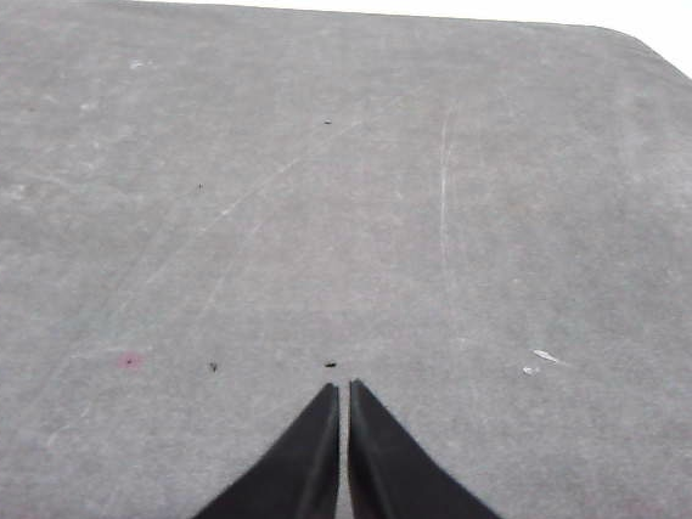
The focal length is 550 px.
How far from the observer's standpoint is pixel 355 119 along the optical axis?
0.442m

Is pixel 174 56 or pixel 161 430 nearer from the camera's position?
pixel 161 430

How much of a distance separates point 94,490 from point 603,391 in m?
0.216

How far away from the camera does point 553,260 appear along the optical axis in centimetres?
32.1

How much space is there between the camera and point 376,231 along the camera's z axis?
33.0 cm

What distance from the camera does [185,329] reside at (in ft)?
0.852

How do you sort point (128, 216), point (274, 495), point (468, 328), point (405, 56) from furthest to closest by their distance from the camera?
1. point (405, 56)
2. point (128, 216)
3. point (468, 328)
4. point (274, 495)

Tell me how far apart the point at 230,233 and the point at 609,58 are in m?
0.487

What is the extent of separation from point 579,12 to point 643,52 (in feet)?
0.325

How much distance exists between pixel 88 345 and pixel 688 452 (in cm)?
26.3

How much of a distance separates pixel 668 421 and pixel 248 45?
1.571ft

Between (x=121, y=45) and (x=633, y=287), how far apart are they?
1.580ft

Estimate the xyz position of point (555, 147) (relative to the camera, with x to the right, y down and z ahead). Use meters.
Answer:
(0.161, -0.086, 0.429)

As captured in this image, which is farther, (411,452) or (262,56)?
(262,56)

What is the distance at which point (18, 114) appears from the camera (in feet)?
1.339

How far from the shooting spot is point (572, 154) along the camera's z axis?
42.2 cm

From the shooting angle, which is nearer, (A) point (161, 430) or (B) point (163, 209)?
(A) point (161, 430)

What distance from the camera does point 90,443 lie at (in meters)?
0.212

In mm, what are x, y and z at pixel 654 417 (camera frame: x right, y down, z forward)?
(135, 69, 241)

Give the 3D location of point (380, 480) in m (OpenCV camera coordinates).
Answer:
(0.005, 0.033, 0.081)

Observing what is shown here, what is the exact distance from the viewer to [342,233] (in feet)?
1.071

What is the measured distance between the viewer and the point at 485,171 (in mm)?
393

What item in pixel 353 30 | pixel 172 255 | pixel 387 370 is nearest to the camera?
pixel 387 370
